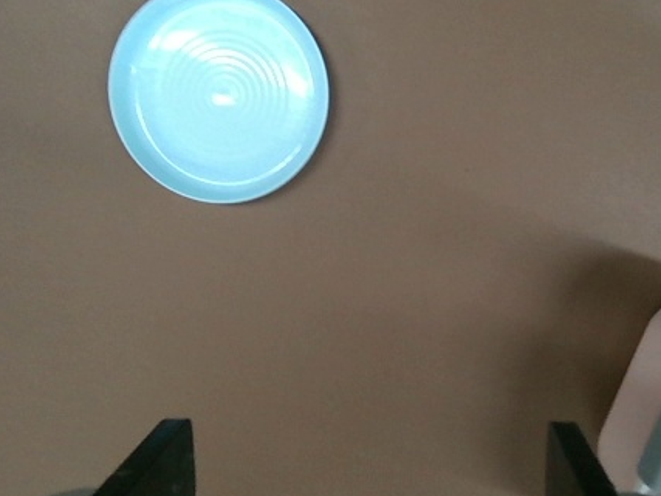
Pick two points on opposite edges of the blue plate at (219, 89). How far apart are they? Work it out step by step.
Physical size ~ 18.7 cm
Edges: (109, 90), (330, 90)
Size in pixels = 330 - 109 = 221 px
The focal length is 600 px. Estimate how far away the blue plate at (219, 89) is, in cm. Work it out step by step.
Distance = focal length * physical size / size in pixels = 600 * 18.7 / 221 = 50.8 cm
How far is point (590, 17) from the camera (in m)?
0.518
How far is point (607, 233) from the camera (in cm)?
54.5
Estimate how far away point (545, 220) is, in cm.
54.2
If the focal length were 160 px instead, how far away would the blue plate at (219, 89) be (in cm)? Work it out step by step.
Distance = focal length * physical size / size in pixels = 160 * 18.7 / 221 = 13.5 cm
